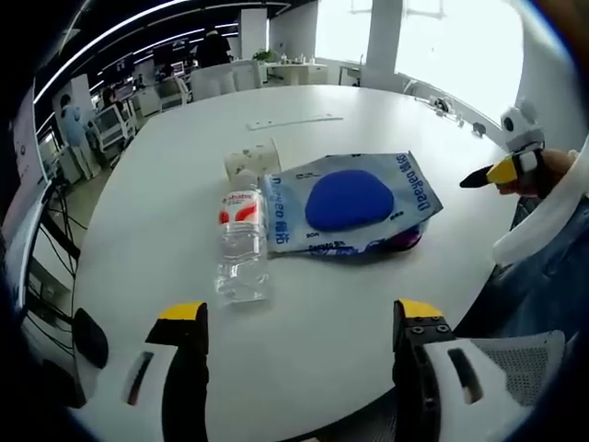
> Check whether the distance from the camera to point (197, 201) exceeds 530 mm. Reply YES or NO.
NO
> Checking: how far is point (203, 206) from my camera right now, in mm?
278 mm
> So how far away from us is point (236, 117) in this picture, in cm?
54.3 cm
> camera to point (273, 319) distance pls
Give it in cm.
17.7 cm
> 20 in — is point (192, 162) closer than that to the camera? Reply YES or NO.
YES
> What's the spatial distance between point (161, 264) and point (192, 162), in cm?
24.7 cm
